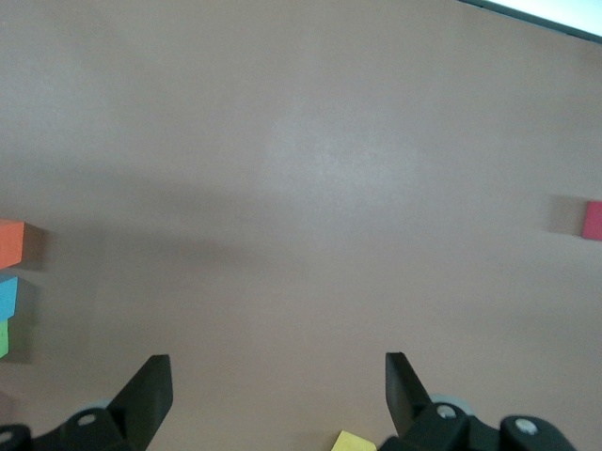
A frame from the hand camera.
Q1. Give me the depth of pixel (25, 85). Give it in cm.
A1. roughly 49.0 centimetres

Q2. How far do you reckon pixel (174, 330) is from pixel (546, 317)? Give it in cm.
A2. roughly 60.5 centimetres

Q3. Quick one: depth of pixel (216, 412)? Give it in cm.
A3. roughly 57.4 centimetres

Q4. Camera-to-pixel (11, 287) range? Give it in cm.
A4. roughly 51.2 centimetres

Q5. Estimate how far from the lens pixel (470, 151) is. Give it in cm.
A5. roughly 55.5 centimetres

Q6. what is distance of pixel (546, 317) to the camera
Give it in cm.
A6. roughly 60.2 centimetres

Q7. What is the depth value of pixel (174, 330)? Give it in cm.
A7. roughly 55.1 centimetres

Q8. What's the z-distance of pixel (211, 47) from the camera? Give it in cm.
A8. roughly 50.4 centimetres

